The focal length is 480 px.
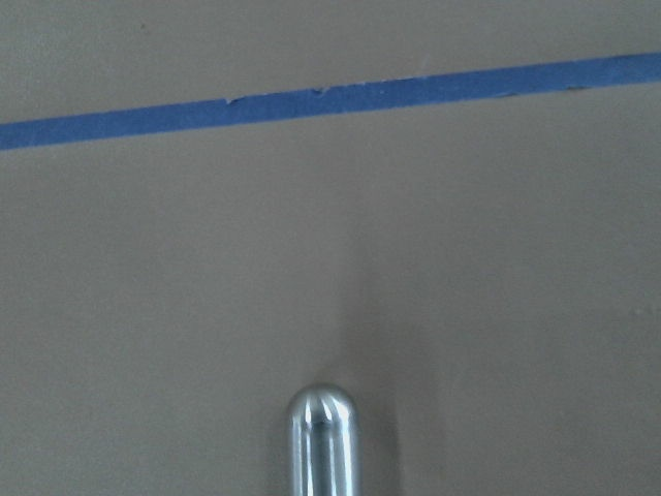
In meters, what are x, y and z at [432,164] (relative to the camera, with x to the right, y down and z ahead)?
(0.035, -0.030, 0.166)

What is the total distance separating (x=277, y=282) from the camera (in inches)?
6.73

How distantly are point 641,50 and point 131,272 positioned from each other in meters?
0.19

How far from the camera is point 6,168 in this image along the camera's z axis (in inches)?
7.01

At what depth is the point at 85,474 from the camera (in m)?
0.18

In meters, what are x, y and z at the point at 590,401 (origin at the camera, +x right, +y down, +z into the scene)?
(0.088, 0.051, 0.163)

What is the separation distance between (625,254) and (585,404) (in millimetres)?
53

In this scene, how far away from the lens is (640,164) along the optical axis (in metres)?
0.16

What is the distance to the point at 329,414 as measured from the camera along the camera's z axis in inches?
6.52

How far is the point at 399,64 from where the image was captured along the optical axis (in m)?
0.17

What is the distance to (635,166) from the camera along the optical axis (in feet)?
0.53

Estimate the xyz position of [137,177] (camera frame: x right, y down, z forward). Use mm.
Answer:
(-70, -27, 174)

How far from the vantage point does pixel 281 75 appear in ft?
0.56

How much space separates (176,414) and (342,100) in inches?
5.02

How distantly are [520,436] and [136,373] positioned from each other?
138 millimetres

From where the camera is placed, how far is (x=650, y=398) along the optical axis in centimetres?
16.2

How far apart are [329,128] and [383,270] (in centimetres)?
5.3

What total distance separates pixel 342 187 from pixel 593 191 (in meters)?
0.09
